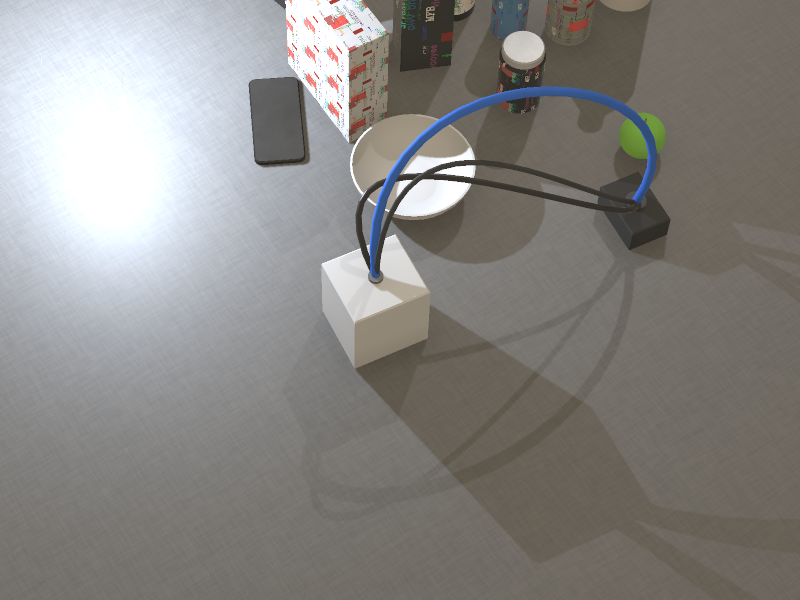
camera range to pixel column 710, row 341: 262 cm
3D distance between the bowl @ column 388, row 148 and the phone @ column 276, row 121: 17 cm
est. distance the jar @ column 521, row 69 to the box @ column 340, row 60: 26 cm
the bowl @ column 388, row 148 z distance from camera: 276 cm
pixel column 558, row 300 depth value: 265 cm
